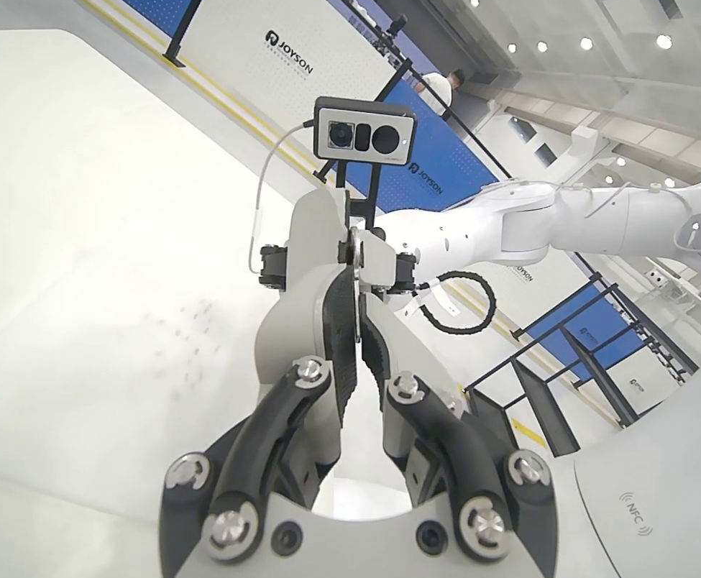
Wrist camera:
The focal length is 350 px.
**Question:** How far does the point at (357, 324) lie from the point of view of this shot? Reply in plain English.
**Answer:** The point at (357, 324) sits about 0.125 m away.

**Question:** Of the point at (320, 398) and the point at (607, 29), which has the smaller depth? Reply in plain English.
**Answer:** The point at (320, 398) is closer to the camera.

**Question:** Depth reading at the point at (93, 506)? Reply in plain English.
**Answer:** Somewhere near 0.208 m.

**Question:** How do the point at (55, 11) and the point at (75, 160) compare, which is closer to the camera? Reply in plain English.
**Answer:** The point at (75, 160) is closer to the camera.

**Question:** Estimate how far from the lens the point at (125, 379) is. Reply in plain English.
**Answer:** Roughly 0.274 m from the viewpoint.

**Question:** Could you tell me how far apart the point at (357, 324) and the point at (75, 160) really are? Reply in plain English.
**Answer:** My estimate is 0.436 m.

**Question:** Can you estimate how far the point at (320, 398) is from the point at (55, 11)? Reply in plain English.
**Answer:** Looks like 3.311 m.

